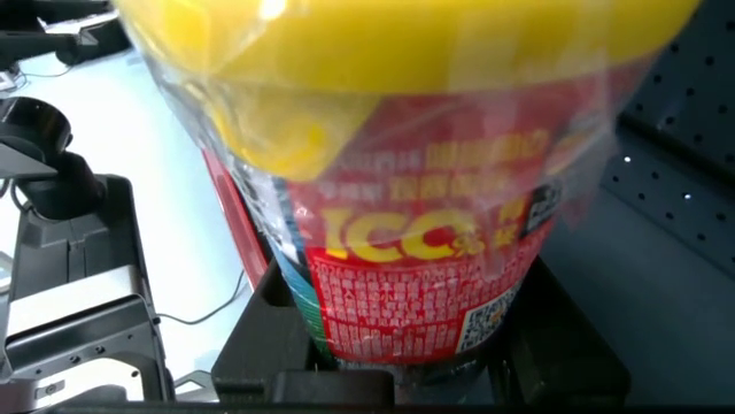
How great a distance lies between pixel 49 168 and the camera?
493 millimetres

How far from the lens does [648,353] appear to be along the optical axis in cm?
28.9

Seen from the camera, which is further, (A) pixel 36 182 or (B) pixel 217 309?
(B) pixel 217 309

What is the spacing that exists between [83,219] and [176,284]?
80.9 centimetres

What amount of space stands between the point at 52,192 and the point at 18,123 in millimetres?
100

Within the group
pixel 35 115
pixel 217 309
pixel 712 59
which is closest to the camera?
pixel 712 59

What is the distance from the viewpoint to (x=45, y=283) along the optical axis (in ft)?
1.581

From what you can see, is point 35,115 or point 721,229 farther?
point 35,115

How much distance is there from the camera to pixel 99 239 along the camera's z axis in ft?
1.742

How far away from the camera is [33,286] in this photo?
18.81 inches

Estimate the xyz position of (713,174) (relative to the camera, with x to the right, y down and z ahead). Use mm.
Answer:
(271, -25, 290)

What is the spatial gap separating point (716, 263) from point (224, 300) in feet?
3.940

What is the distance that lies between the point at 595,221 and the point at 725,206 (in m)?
0.087

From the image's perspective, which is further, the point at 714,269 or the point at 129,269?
the point at 129,269

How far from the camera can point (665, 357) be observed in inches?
11.19

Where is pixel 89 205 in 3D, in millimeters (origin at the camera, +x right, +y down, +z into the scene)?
(-405, -1, 548)

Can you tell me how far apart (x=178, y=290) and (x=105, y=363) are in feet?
2.960

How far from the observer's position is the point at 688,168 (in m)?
0.304

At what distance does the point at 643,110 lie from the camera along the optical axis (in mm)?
325

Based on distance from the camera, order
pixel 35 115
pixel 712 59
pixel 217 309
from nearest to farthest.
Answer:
pixel 712 59, pixel 35 115, pixel 217 309

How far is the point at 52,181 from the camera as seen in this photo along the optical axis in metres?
0.505

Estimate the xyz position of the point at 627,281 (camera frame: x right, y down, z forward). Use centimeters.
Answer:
(22.2, 6.4, 31.6)

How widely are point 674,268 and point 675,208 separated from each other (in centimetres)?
5.0
